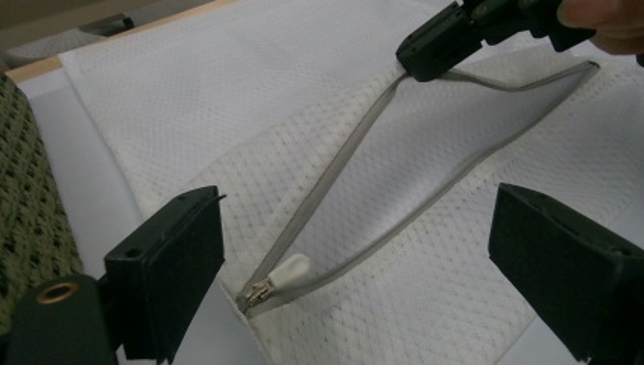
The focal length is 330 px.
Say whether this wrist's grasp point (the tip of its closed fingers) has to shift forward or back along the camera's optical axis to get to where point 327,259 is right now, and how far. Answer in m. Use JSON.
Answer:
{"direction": "forward", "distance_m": 0.078}

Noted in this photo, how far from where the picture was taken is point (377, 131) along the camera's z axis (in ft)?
0.850

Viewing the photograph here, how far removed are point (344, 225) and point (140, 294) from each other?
0.492 feet

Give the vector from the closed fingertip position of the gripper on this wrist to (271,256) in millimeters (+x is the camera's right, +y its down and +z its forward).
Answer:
(-31, 23, 25)

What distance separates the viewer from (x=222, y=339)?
16.8cm

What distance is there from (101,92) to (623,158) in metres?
0.444

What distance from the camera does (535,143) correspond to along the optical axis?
0.241m

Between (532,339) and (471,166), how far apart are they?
11.4 cm

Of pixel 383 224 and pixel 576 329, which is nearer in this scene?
pixel 576 329

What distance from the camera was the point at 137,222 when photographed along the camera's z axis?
220 mm

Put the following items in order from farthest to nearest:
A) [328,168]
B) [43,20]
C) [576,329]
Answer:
[43,20], [328,168], [576,329]

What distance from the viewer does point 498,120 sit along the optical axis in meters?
0.257

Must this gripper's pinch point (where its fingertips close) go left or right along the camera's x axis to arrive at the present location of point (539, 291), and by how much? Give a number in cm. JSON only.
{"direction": "right", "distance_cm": 4.2}

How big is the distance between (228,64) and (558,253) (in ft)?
1.120

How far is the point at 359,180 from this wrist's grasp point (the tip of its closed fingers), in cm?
11.2

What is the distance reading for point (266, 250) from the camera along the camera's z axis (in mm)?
137

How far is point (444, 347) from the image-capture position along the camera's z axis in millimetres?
158

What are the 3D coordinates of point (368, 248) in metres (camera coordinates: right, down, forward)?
(0.027, 0.039, 0.195)

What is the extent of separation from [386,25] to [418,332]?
1.095 ft

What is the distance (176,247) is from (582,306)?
0.281 ft

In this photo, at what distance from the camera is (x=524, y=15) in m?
0.149

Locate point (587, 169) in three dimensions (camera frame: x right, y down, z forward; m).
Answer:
(0.180, -0.009, 0.222)

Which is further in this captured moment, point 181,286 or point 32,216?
point 32,216

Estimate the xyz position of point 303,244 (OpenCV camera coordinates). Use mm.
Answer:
(-12, 37, 199)

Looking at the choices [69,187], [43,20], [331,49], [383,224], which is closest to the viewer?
[383,224]

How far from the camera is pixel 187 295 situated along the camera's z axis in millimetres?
77

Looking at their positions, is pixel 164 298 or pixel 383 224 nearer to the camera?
pixel 164 298
